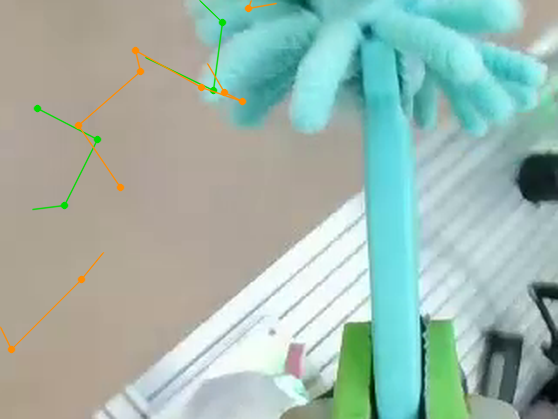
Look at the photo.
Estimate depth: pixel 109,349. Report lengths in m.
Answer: About 0.54 meters.
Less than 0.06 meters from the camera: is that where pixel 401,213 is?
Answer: No.
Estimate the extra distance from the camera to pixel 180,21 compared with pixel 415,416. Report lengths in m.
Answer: About 0.44 meters.
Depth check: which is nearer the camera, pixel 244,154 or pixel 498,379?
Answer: Pixel 244,154.
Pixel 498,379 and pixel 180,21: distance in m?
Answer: About 0.67 meters.
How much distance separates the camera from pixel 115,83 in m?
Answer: About 0.54 meters.
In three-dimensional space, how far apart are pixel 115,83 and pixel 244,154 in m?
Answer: About 0.14 meters.
